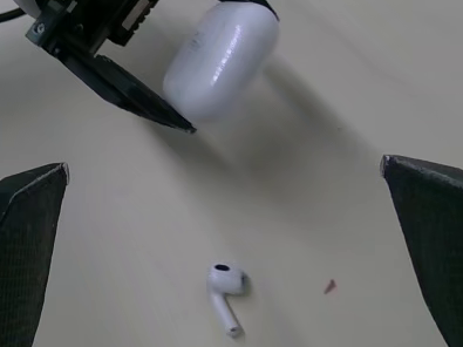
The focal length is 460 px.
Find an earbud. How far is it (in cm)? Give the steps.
Location: (225, 279)
Opposite edges: (223, 325), (227, 265)
Size in the image = √((227 - 223)² + (325 - 265)²) = 60 px
Real size ≈ 2.5 cm
Depth = focal length × real size / size in the image = 460 × 2.5 / 60 = 19.2 cm
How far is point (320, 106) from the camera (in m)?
0.25
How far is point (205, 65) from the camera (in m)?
0.19
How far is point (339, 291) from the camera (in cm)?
19.1
